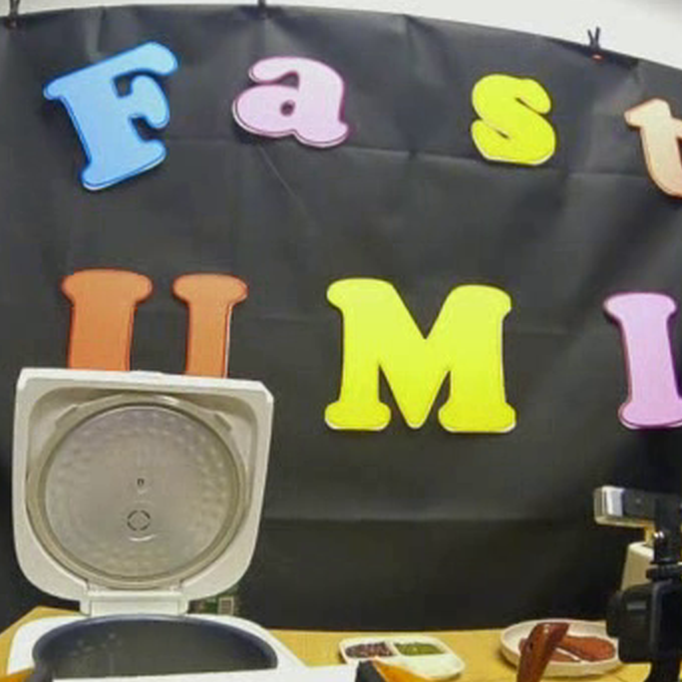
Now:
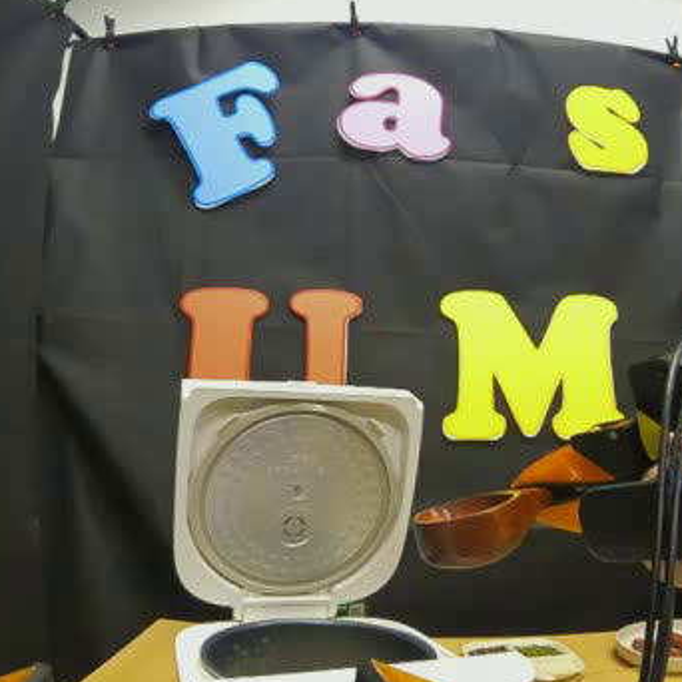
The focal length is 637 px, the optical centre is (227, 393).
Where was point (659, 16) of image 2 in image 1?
[583, 8]
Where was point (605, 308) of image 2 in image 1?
[498, 299]
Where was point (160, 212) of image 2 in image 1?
[47, 193]
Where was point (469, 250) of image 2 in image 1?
[360, 237]
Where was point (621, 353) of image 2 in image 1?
[512, 346]
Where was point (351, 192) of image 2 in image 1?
[243, 177]
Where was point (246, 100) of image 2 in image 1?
[142, 81]
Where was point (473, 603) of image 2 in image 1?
[343, 599]
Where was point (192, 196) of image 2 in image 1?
[80, 177]
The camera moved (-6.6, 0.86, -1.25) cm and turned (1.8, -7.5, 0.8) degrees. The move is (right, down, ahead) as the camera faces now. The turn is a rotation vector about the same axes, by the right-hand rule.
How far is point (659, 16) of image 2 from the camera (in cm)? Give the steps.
Same point in image 1: (583, 8)
Lens distortion: too large to triangulate
Depth ≈ 106.9 cm
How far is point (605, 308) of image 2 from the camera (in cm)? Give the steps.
Same point in image 1: (498, 299)
Lens distortion: too large to triangulate
Depth ≈ 98.0 cm
